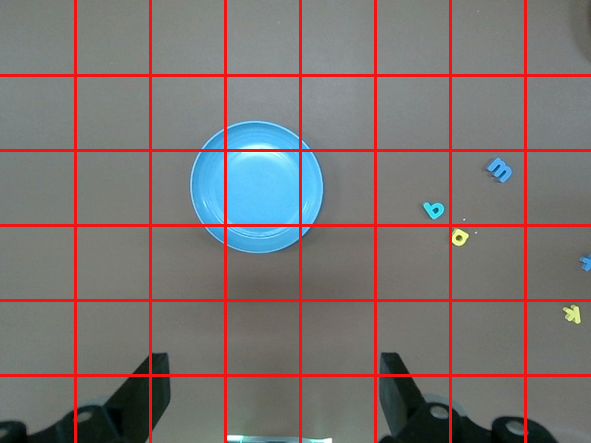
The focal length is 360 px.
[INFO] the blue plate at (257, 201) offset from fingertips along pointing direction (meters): 0.399
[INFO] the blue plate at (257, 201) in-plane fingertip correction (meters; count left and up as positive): (0.054, 0.065)
